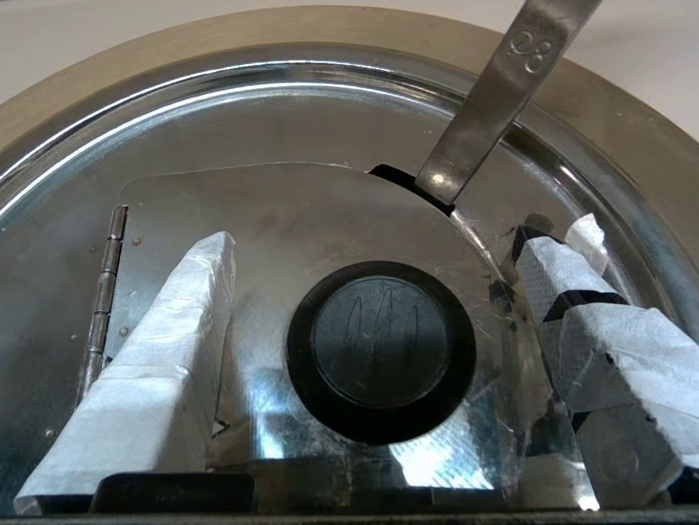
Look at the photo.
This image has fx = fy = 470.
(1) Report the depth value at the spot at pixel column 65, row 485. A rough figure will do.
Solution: It's about 5 cm away.
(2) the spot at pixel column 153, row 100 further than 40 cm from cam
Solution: No
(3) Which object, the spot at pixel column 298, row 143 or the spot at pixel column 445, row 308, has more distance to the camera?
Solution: Farther: the spot at pixel column 298, row 143
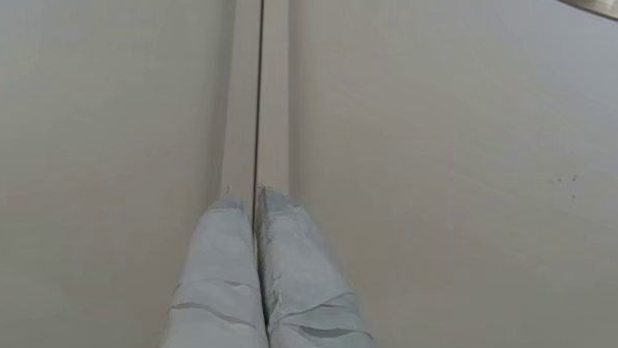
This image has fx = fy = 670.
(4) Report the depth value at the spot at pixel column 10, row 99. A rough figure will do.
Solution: It's about 32 cm away.
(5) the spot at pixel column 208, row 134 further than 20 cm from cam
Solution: Yes
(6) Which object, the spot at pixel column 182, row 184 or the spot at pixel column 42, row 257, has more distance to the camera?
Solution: Farther: the spot at pixel column 182, row 184
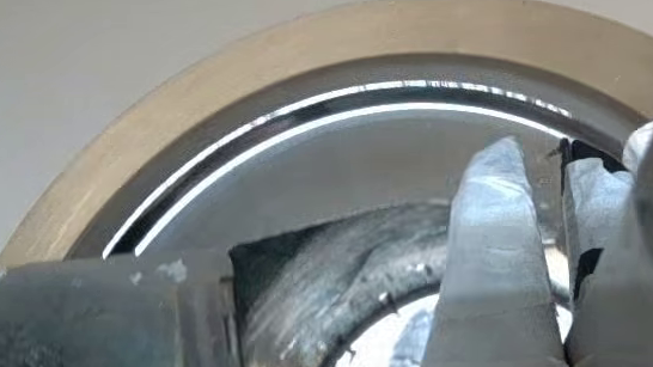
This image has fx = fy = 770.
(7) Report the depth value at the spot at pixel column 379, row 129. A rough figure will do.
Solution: It's about 26 cm away.
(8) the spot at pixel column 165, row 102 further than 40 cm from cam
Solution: No
